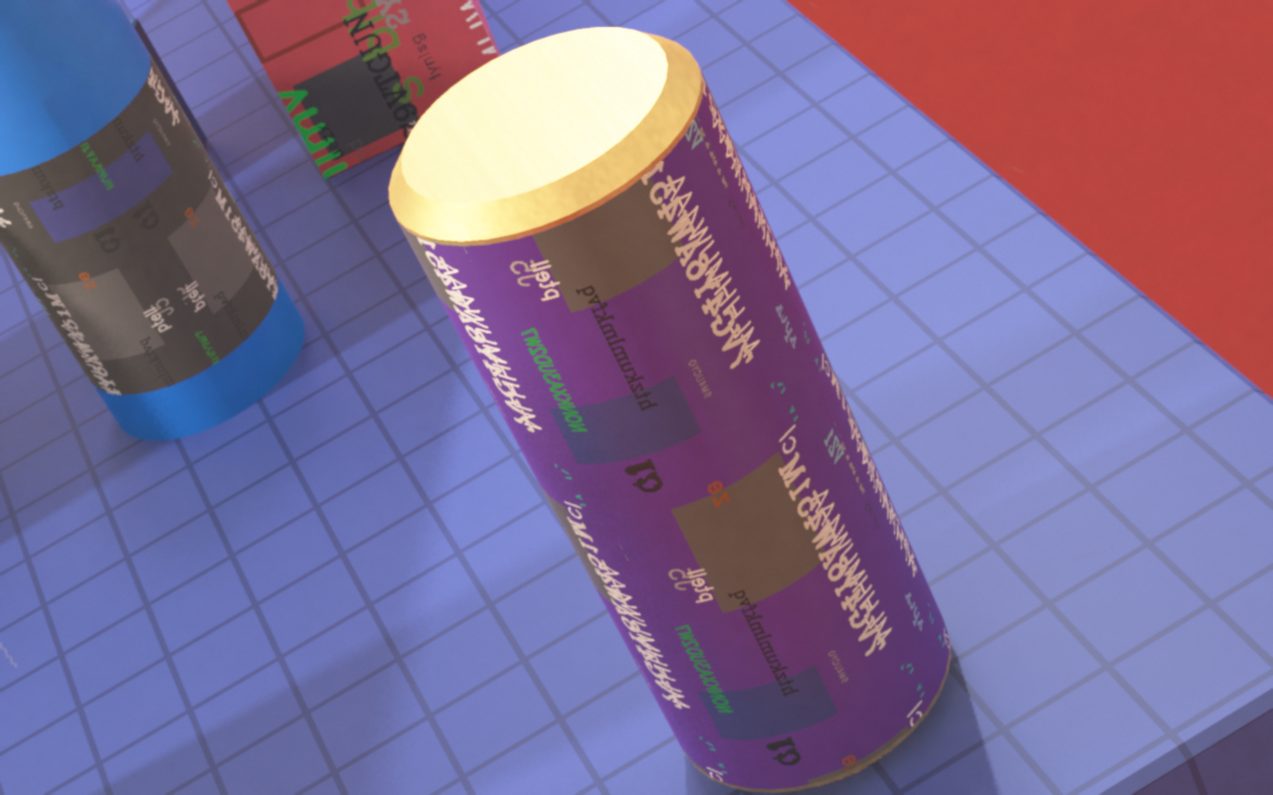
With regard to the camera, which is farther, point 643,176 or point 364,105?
point 364,105

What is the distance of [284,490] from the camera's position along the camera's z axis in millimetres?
622

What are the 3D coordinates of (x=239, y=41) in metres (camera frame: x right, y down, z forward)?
(-0.118, -0.106, 0.815)

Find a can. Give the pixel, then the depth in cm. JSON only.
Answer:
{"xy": [675, 403], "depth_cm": 42.9}

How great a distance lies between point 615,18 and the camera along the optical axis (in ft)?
2.412

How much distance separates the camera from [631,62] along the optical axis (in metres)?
0.428

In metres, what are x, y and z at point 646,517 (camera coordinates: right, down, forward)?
(0.002, 0.019, 0.443)

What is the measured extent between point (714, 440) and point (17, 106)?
0.234 m

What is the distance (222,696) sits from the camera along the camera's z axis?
57.2 centimetres

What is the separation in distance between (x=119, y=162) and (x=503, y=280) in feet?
0.736

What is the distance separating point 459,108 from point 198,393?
0.750ft

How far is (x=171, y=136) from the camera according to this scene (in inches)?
24.70

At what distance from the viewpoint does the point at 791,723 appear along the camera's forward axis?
470mm

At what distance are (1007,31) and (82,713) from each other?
1.681 metres

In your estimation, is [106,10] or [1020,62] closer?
[106,10]

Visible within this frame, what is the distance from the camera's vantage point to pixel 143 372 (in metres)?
0.644

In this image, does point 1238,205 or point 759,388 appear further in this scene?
point 1238,205

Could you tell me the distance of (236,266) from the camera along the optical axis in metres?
0.645
